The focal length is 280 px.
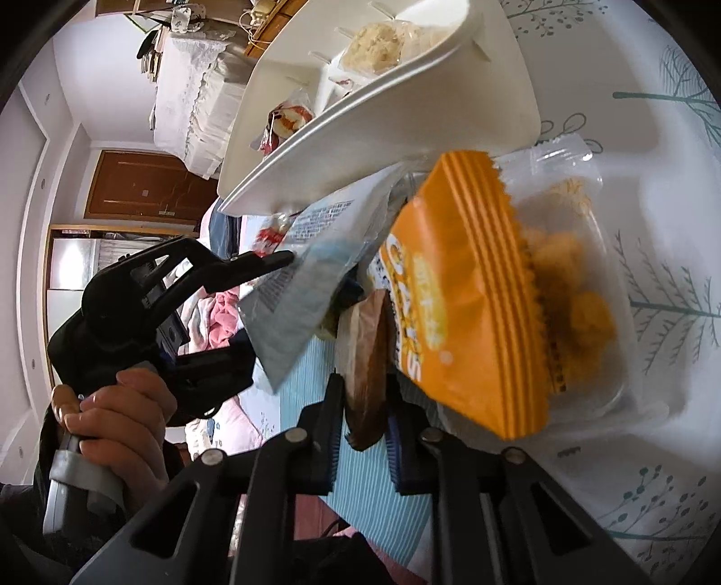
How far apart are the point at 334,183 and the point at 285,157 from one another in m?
0.058

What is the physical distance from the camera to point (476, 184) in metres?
0.051

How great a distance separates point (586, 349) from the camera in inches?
2.59

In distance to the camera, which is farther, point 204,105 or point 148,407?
point 204,105

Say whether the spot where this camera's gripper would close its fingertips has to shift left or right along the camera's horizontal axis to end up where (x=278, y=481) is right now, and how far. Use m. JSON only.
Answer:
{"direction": "left", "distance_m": 0.022}

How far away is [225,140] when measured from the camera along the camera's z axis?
144.5 centimetres

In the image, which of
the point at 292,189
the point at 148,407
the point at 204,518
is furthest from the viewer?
the point at 292,189

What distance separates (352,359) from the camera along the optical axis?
106mm

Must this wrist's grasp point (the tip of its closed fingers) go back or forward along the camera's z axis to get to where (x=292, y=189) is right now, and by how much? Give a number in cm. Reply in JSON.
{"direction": "forward", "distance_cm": 6.7}

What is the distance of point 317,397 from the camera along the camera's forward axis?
0.834ft

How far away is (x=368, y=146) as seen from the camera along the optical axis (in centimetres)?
12.0

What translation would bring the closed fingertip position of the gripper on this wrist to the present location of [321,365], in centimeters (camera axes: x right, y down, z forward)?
(-3.9, 1.5, 11.9)

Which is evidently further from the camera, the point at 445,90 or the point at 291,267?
the point at 291,267

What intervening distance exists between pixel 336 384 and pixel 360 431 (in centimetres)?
2.1

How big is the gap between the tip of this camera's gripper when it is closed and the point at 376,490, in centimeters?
12.9

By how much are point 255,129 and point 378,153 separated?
0.834ft

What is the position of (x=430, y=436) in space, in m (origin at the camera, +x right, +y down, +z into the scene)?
(0.021, 0.039, 0.077)

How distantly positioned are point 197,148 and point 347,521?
2307mm

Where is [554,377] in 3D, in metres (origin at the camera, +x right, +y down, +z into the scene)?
(0.062, 0.022, 0.071)

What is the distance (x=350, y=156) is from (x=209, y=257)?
0.334 feet

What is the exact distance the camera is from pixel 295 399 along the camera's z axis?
0.290 m

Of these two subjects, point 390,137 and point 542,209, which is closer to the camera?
point 542,209

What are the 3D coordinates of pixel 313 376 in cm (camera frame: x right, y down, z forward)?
(-4.7, 6.5, 25.9)

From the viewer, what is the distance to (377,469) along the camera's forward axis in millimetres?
191

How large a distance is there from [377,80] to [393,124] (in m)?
0.030

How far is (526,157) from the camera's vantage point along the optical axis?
3.63 inches

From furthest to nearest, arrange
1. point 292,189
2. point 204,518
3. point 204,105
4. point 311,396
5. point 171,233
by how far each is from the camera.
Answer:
point 171,233
point 204,105
point 311,396
point 292,189
point 204,518
